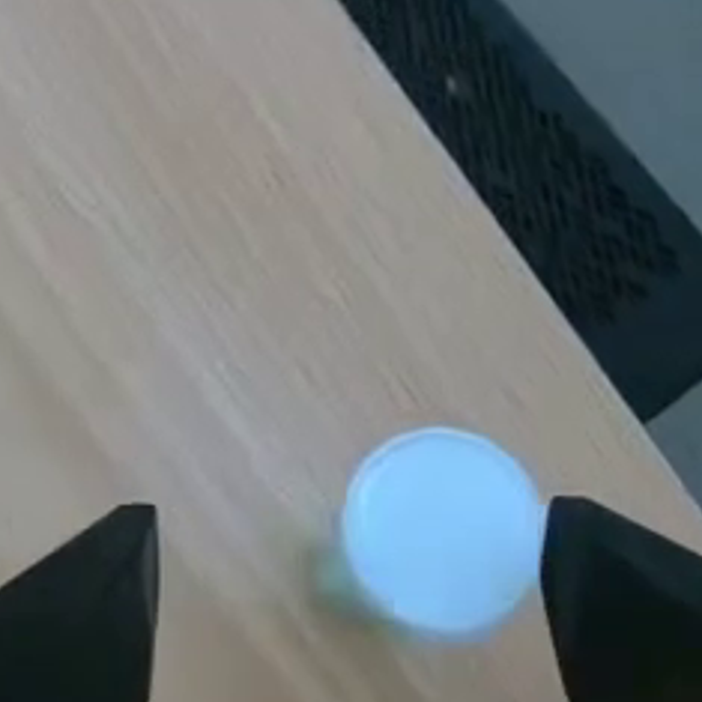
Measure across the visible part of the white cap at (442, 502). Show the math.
Physical span ≈ 2.6 cm
Edge pixels: (434, 633), (448, 428)
Span in the image = √((448 - 434)² + (633 - 428)²) = 205 px
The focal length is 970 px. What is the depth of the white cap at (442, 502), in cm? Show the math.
Distance from the camera = focal length · physical span / span in the image = 970 · 2.6 / 205 = 12.3 cm
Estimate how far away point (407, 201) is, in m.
0.199
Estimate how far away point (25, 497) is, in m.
0.179
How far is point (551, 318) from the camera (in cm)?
19.5
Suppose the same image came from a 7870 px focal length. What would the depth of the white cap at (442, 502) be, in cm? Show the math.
Distance from the camera = focal length · physical span / span in the image = 7870 · 2.6 / 205 = 99.8 cm
